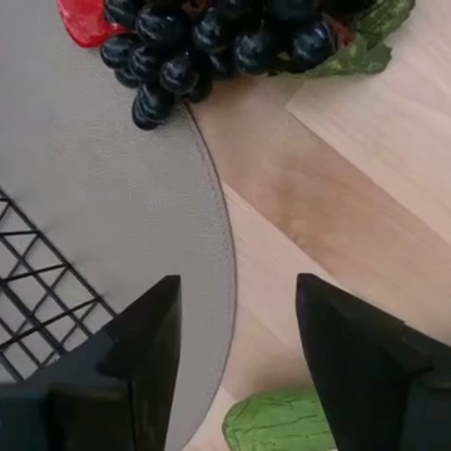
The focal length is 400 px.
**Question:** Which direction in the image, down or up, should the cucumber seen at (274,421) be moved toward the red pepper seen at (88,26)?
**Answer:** up

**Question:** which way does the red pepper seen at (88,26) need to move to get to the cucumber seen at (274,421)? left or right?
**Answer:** right

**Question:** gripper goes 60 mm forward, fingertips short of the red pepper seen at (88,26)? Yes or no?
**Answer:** yes

